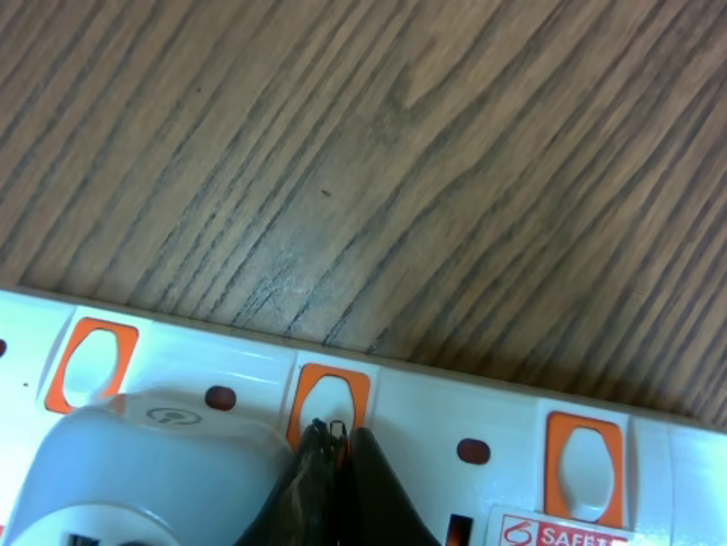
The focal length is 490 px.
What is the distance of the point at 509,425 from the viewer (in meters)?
0.10

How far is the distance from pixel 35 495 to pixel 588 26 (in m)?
0.16

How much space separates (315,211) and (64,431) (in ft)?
0.26

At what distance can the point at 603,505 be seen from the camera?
10.0 cm

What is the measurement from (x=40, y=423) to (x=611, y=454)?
4.84 inches

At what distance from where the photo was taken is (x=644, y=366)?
127 millimetres

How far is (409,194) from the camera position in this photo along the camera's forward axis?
132 mm

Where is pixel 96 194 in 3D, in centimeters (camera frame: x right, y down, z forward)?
(-7.6, -2.2, 13.7)

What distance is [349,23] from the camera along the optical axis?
0.14 metres

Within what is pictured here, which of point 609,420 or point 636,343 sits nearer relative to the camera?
point 609,420

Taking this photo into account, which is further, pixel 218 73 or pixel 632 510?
pixel 218 73

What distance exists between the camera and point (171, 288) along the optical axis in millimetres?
134

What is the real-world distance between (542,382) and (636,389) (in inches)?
0.92

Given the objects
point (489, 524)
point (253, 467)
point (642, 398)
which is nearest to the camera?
point (253, 467)

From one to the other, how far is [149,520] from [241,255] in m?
0.07

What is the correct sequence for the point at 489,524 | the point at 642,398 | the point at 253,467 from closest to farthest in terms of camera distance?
1. the point at 253,467
2. the point at 489,524
3. the point at 642,398

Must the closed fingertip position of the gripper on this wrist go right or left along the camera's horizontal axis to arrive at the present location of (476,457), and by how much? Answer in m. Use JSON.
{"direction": "right", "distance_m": 0.026}

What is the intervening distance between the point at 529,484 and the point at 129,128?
5.37 inches

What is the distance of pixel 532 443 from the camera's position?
103 millimetres

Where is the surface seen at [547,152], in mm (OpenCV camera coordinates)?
(49, -32, 132)

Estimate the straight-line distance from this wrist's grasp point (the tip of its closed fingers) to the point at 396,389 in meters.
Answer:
0.02

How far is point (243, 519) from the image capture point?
74 millimetres

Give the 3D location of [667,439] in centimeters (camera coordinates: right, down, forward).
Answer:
(6.3, 3.5, 10.4)

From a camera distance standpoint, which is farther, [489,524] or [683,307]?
[683,307]

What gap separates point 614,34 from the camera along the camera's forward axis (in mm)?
133

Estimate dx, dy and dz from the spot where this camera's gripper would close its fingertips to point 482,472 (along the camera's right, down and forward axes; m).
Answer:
(0.028, 0.006, 0.006)

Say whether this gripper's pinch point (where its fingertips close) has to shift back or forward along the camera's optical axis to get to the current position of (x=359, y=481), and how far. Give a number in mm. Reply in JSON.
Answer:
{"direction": "back", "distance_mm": 25}
